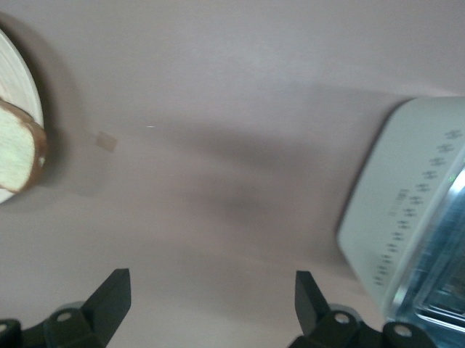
Distance and direction, both horizontal and vertical, from the gripper's aim to the bread at [23, 141]? Left: 25.8 cm; up: 8.1 cm.
Tell me the sideways distance I'd have to cover to line up with the plate at [18, 90]. Left: 27.8 cm.
Along the gripper's pointing direction, would the plate at [18, 90] lie beyond a 10 cm advance? Yes.
Guess how far the bread at [23, 141] is from the lens. 35.8 cm.
My camera shows the plate at [18, 90]; should I move up or down in this frame to point straight at it? Up.
